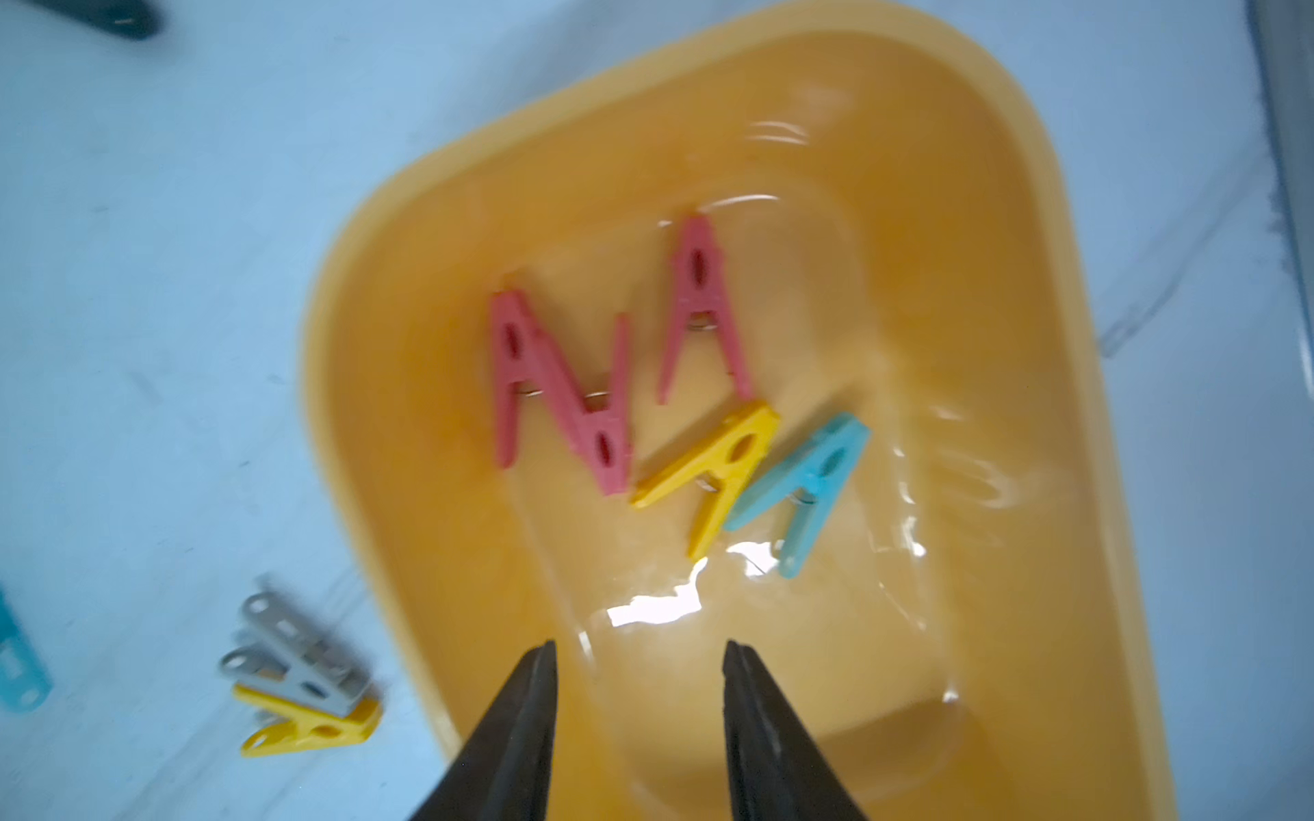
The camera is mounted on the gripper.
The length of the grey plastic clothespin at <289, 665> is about 5 centimeters.
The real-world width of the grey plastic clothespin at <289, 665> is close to 3 centimeters.
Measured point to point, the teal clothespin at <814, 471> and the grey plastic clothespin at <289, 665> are 21 centimeters apart.
